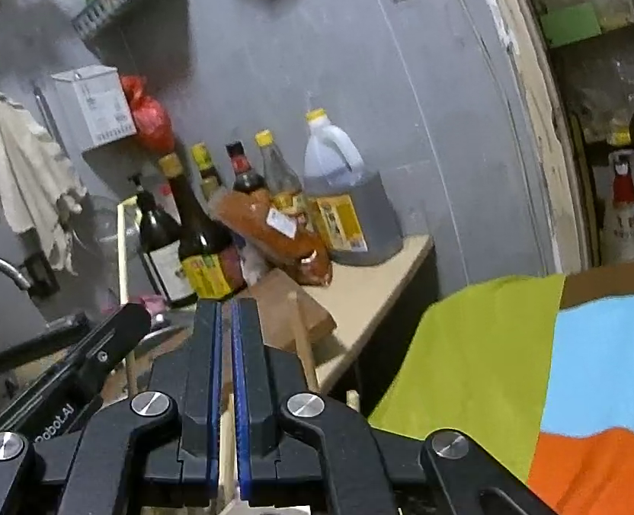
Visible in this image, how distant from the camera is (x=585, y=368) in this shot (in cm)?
33.5

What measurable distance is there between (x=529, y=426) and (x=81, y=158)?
0.862 metres

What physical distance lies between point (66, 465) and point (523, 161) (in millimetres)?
708

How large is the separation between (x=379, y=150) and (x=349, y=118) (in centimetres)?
7.3

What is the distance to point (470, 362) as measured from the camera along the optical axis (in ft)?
1.366

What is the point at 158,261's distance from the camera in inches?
32.00

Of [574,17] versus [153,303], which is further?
[574,17]

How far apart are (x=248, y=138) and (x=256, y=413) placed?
83.8 cm

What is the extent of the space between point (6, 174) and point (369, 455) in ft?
2.626

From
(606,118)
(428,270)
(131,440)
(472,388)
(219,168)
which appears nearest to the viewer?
(131,440)

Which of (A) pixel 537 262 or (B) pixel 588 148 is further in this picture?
(B) pixel 588 148

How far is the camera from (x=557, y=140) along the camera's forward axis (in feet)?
2.040

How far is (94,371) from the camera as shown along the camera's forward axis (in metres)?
0.172

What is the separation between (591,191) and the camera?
1.556 meters

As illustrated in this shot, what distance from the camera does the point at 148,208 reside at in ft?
2.680

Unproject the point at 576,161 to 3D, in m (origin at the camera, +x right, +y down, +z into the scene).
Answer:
(0.468, -0.146, 0.728)

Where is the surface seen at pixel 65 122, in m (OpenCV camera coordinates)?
(-0.479, -0.254, 0.779)

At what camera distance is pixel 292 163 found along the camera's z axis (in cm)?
84.8

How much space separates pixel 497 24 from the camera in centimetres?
57.6

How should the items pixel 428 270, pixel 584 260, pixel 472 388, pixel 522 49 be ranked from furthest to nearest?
pixel 428 270, pixel 584 260, pixel 522 49, pixel 472 388

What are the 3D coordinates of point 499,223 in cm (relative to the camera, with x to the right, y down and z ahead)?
(29.5, -4.5, 71.3)

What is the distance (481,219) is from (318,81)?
0.352 meters

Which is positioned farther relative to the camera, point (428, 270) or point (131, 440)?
point (428, 270)
